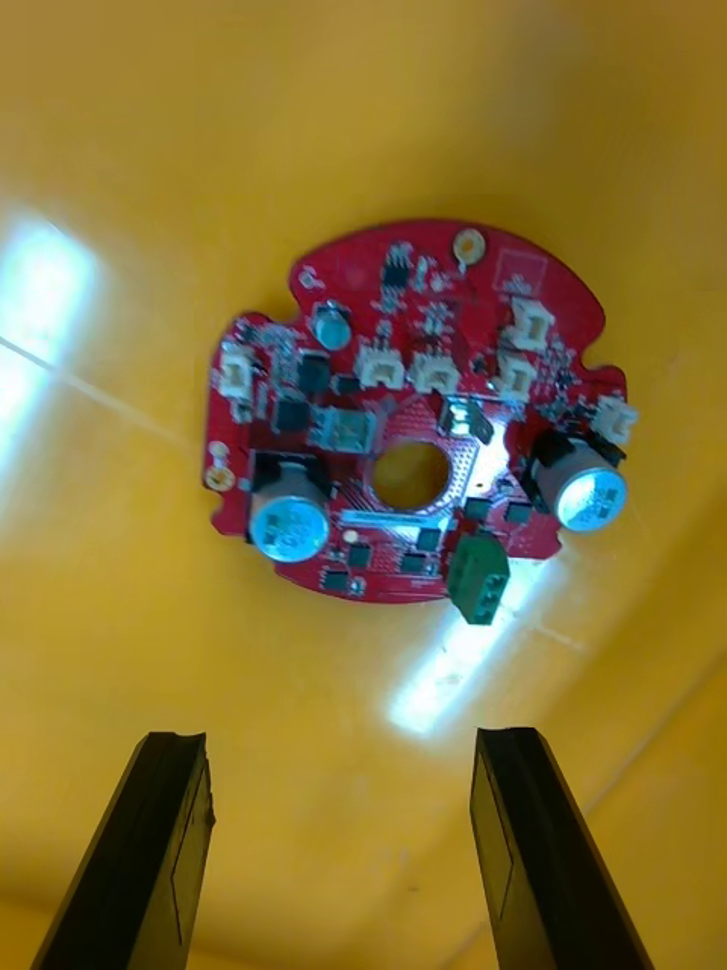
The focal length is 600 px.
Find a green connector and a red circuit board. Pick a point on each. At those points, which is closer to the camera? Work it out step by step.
Green connector: pixel (477, 578), depth ≈ 13.6 cm
Red circuit board: pixel (405, 288), depth ≈ 11.5 cm
Depths: 11.5 < 13.6
Answer: red circuit board
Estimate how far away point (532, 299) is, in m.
0.118
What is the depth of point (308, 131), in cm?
11.5
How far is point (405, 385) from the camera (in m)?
0.122
